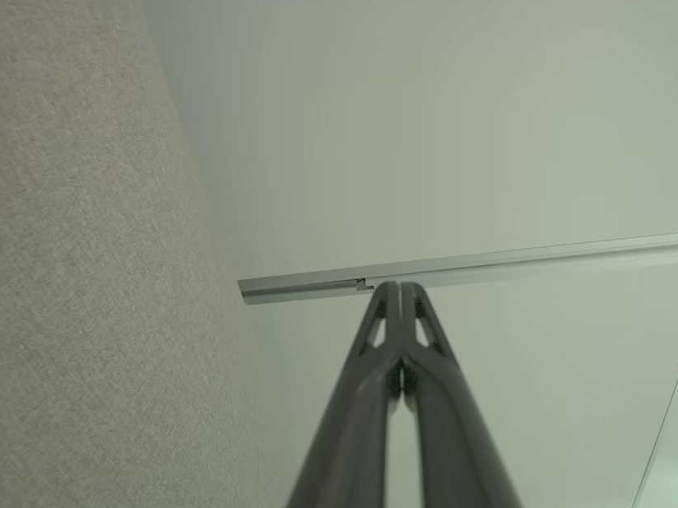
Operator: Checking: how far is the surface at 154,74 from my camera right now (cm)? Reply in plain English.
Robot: Looking through the camera, the surface at 154,74 is about 35.7 centimetres away.
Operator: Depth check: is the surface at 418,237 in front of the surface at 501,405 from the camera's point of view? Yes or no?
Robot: yes
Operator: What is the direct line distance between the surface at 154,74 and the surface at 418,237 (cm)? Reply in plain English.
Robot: Between the surface at 154,74 and the surface at 418,237, the distance is 51.8 centimetres.
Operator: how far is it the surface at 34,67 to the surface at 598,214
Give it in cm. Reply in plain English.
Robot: The surface at 598,214 lies at a distance from the surface at 34,67 of about 80.7 centimetres.
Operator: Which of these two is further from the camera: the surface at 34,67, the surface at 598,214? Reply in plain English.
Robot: Comparing the surface at 598,214 and the surface at 34,67, the more distant object is the surface at 598,214.
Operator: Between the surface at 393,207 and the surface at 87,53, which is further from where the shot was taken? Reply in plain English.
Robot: Of the surface at 87,53 and the surface at 393,207, the one sitting further away is the surface at 393,207.
